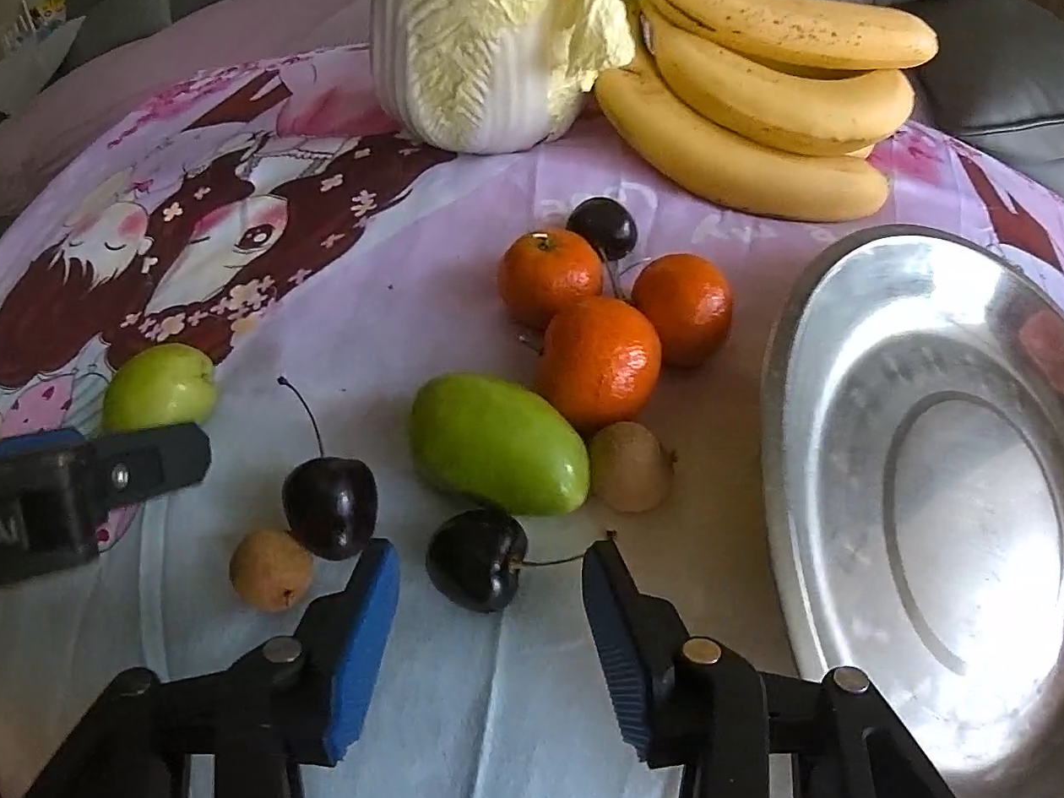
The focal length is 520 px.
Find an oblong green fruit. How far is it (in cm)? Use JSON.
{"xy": [486, 439], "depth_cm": 13.6}
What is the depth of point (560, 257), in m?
0.167
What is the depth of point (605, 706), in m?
0.118
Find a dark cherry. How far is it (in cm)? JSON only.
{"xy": [477, 550], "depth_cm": 13.0}
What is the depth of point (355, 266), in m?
0.212
